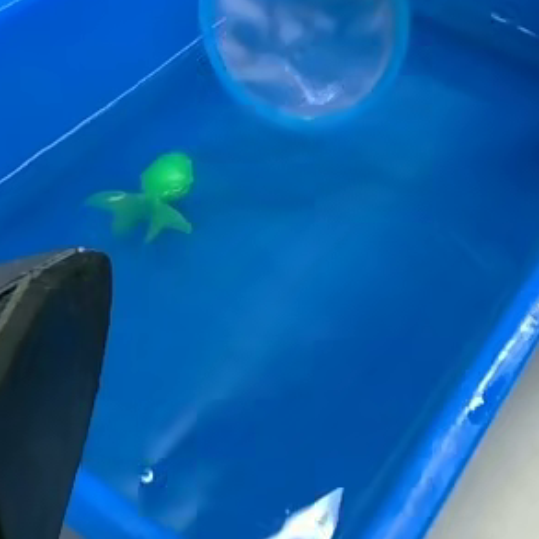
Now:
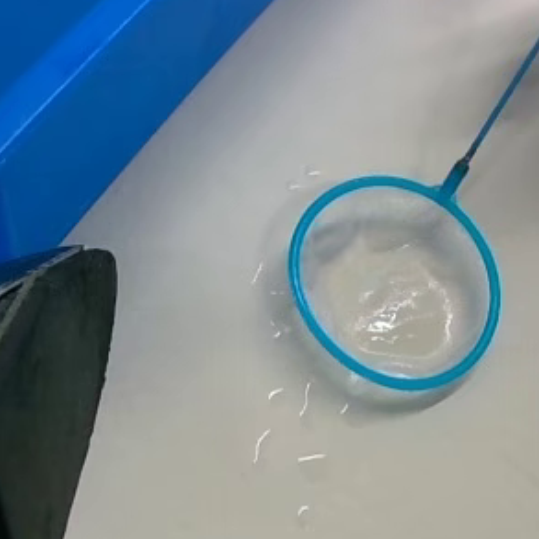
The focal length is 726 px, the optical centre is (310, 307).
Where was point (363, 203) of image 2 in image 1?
out of view
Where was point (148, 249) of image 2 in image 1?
hidden
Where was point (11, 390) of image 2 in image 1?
on the gripper
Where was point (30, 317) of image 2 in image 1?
on the gripper
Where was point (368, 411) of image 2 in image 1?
out of view
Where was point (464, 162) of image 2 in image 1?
out of view
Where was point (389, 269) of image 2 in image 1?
out of view
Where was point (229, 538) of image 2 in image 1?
out of view
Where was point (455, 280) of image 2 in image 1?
out of view
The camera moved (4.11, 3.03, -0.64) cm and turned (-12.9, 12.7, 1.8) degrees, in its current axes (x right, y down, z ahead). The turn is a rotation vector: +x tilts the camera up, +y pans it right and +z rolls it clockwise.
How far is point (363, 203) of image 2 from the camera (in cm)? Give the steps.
In image 1: out of view, so can't triangulate
Depth ≈ 29.2 cm
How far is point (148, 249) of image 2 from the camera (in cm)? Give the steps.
In image 1: hidden, so can't triangulate
Depth ≈ 26.4 cm
